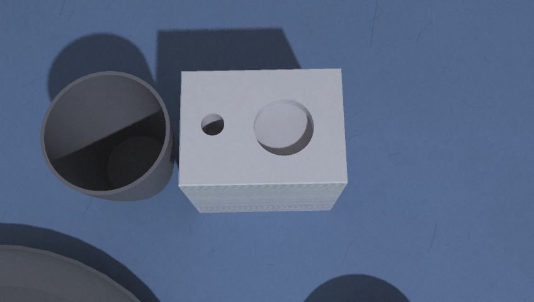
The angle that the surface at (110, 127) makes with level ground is 79 degrees.
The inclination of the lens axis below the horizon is 75 degrees.
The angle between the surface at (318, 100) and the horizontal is 0 degrees.
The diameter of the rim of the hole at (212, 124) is 1 centimetre.
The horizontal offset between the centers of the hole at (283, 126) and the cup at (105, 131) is 7 centimetres.
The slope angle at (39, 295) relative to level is 0 degrees.
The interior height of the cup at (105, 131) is 6 centimetres.
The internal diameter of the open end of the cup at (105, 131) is 5 centimetres.
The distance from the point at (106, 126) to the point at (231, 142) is 8 centimetres.
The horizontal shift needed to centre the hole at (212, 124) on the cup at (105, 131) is 4 centimetres.
